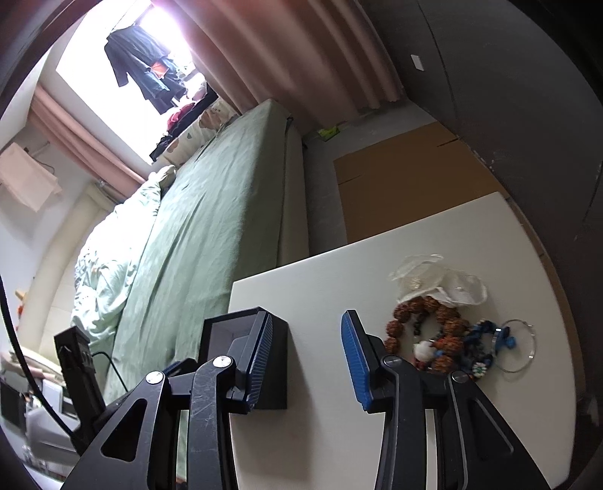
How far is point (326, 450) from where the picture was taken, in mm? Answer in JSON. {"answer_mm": 178}
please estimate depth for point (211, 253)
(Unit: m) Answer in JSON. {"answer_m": 0.497}
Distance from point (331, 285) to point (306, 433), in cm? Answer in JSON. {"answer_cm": 17.9}
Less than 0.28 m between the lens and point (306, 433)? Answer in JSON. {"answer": true}
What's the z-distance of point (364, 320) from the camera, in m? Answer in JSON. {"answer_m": 0.240}
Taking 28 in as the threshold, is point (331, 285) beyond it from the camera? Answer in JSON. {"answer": false}
